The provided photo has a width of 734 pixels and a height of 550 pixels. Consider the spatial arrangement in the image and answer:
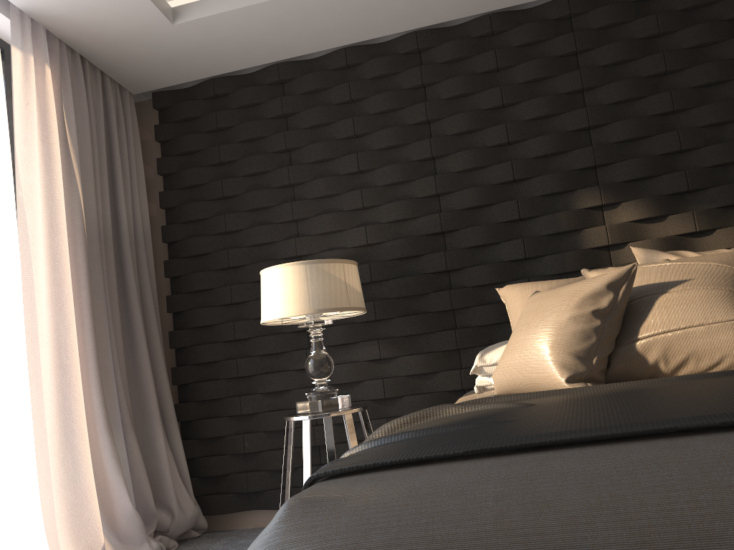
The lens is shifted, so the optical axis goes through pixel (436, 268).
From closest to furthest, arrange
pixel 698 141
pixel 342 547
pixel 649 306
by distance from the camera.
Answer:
pixel 342 547 → pixel 649 306 → pixel 698 141

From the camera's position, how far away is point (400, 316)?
3.24m

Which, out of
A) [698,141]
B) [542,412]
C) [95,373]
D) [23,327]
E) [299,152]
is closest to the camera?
[542,412]

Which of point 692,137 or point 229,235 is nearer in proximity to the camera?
point 692,137

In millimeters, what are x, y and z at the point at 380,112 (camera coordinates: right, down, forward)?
(-295, -835, 3372)

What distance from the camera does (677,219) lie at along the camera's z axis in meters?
2.98

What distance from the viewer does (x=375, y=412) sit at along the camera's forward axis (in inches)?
126

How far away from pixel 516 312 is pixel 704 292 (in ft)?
2.52

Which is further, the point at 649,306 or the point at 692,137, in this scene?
the point at 692,137

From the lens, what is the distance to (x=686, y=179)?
9.76 feet

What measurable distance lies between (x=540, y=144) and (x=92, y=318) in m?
2.25

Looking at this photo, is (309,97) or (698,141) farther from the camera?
(309,97)

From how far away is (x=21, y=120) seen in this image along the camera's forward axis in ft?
8.85

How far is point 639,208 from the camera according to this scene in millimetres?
3006

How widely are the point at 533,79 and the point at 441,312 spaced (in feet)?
4.17

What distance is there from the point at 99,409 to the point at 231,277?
3.20 feet

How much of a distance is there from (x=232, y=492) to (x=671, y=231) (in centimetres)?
260

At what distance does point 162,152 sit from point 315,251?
45.2 inches

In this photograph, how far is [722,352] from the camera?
73.9 inches

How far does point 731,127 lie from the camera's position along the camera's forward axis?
299 cm

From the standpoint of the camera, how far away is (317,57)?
3.50 meters

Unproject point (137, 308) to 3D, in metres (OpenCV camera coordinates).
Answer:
(-1.53, 0.20, 3.23)

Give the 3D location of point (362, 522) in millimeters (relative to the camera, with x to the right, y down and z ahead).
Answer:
(-121, 415, 1031)
